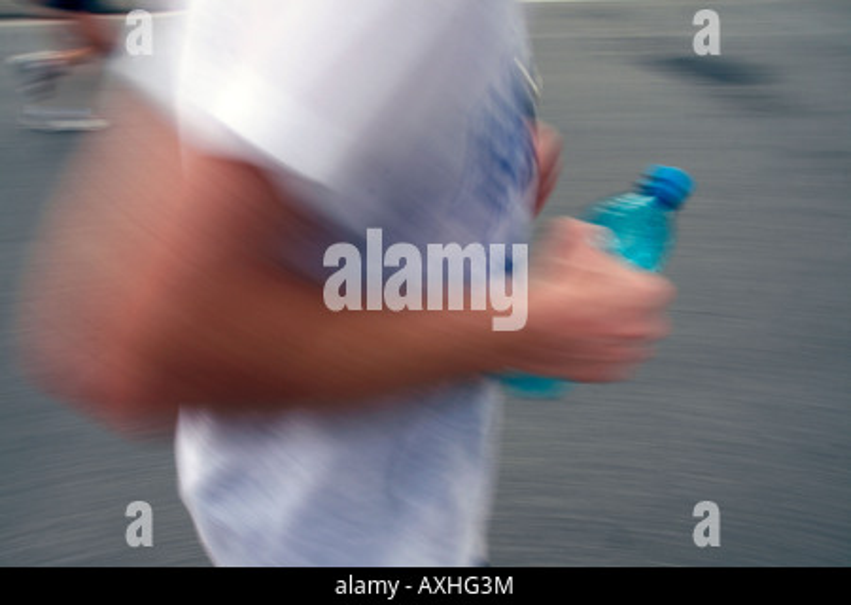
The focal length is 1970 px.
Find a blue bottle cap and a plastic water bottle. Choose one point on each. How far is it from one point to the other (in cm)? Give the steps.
Blue bottle cap: pixel (666, 186), depth ≈ 161.4 cm
Plastic water bottle: pixel (628, 242), depth ≈ 166.2 cm
Difference across the image ≈ 5.2 cm
Depth difference = 166.2 - 161.4 = 4.8 cm
Distance = sqrt(difference across the image^2 + depth difference^2) = sqrt(5.2^2 + 4.8^2) = 7.1 cm
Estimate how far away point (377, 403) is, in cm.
123.9
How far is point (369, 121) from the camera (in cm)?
117.9
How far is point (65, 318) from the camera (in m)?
1.22
